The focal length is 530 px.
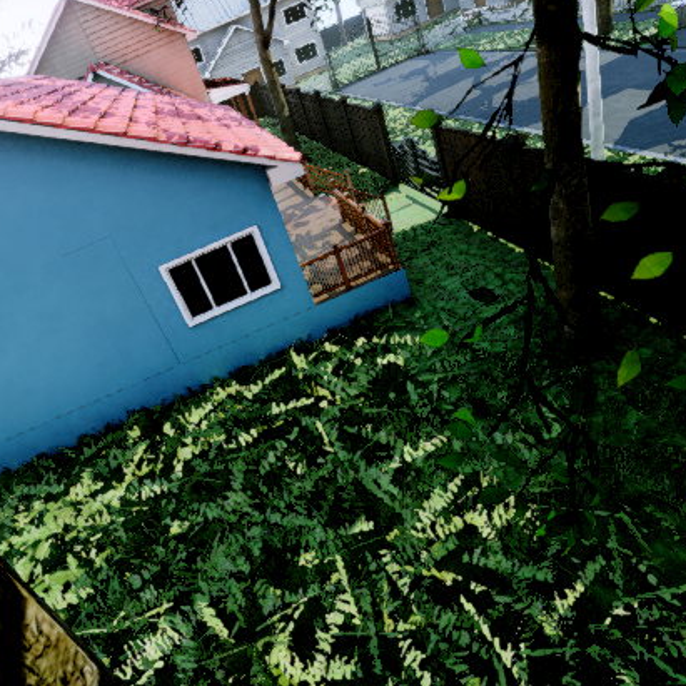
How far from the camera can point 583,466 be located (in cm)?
737

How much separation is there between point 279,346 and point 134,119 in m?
5.33

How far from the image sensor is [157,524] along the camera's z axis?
8465 millimetres

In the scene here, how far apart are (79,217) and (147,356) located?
3.04 m

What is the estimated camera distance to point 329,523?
25.2ft

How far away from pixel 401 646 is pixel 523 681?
121cm

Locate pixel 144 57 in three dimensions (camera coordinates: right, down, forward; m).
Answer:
(-9.04, -13.02, 22.56)

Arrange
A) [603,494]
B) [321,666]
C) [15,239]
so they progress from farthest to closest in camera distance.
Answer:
[15,239], [603,494], [321,666]

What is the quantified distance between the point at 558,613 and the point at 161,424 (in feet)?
25.2

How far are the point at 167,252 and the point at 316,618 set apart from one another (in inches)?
252

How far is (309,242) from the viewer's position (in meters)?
13.7

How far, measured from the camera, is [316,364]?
10886 millimetres

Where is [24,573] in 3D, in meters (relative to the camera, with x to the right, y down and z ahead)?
(-5.09, 3.67, 8.10)

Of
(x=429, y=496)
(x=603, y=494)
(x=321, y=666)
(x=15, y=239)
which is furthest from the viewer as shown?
(x=15, y=239)

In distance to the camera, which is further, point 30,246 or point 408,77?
point 408,77

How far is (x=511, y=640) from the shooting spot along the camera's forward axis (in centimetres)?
608

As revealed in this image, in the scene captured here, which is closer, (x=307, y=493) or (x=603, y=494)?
(x=603, y=494)

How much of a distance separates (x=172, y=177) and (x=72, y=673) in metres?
8.75

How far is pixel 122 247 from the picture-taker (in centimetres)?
916

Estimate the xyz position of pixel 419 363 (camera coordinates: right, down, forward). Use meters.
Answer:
(1.30, 0.33, 9.85)

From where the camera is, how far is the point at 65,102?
31.2 feet

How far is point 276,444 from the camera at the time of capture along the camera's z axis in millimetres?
8894

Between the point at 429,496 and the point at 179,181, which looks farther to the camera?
the point at 179,181
